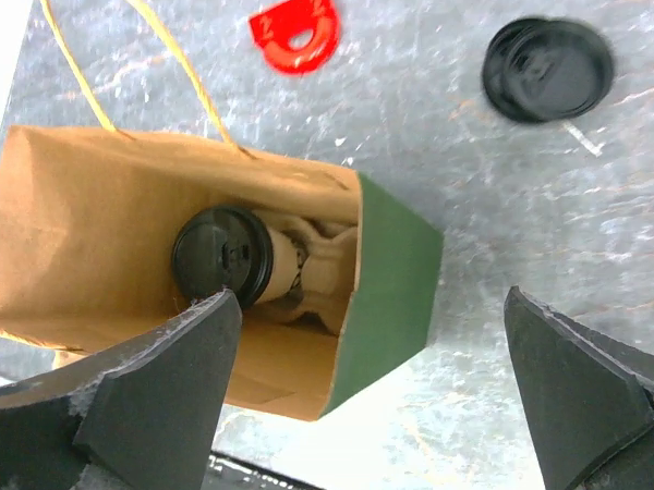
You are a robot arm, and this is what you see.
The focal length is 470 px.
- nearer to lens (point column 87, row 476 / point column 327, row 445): point column 87, row 476
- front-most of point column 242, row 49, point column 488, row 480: point column 488, row 480
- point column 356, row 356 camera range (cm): 22.9
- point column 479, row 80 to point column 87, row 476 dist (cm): 47.2
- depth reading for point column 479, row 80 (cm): 45.8
